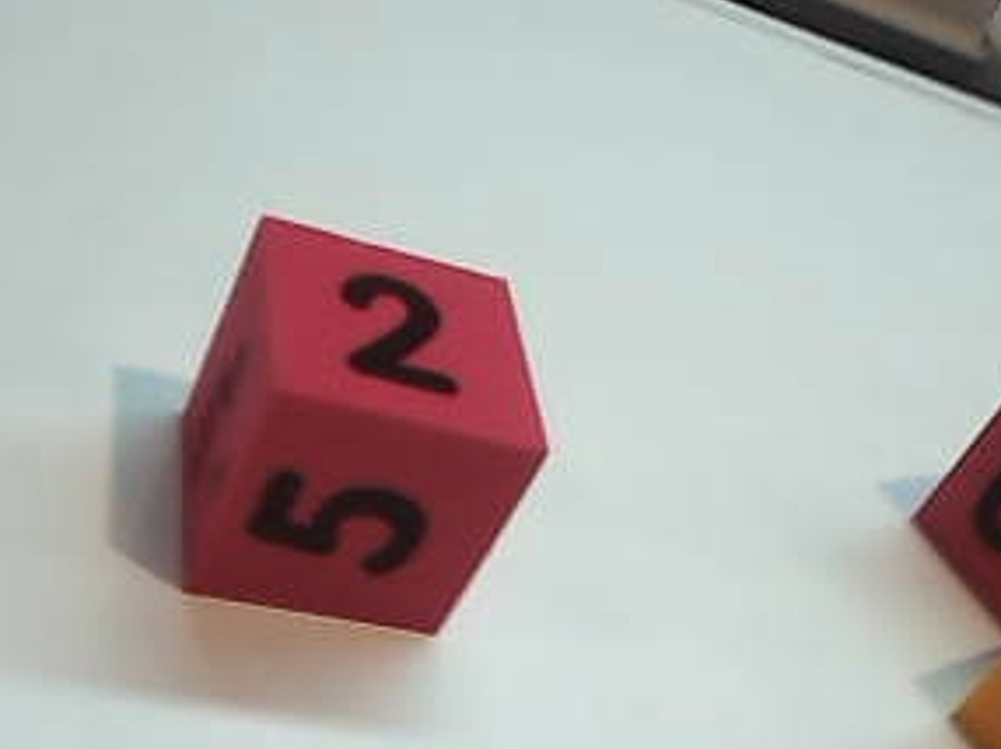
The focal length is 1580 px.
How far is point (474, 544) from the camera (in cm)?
28.9
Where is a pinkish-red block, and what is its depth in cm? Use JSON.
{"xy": [362, 435], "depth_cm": 26.6}
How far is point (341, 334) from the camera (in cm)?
27.6
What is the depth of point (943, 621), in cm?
38.6
